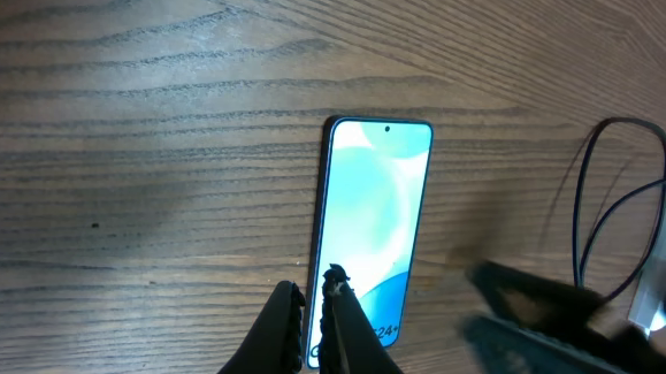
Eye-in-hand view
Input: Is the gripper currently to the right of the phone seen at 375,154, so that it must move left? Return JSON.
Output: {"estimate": false}
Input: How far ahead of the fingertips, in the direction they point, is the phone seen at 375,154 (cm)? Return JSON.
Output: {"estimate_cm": 12.3}
